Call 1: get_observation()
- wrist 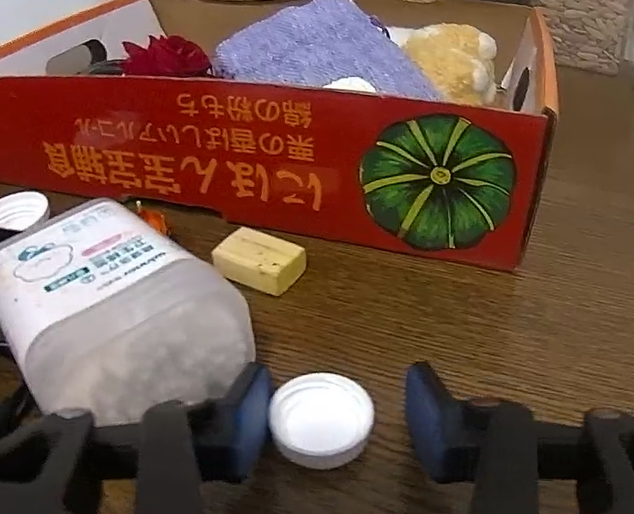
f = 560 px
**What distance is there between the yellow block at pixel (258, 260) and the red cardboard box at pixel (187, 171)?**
60 mm

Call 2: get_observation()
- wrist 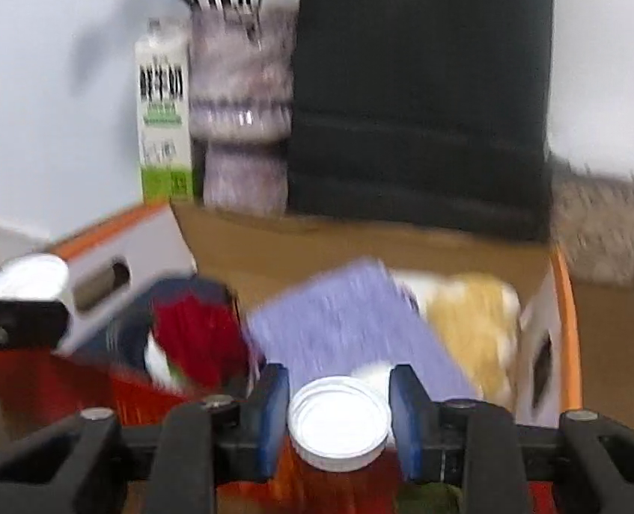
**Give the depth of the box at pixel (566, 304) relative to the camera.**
300 mm

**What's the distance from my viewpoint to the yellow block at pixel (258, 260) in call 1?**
213 mm

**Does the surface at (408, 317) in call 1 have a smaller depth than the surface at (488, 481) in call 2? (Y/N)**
N

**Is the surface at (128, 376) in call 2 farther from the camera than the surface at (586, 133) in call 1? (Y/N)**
N

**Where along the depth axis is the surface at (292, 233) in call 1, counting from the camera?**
245 mm

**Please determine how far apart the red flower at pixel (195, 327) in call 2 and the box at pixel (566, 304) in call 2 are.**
212 mm

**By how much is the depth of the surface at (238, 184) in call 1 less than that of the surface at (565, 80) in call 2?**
292 mm

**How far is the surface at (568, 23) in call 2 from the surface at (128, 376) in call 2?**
531 mm

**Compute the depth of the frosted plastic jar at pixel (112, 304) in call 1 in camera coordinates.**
141 mm

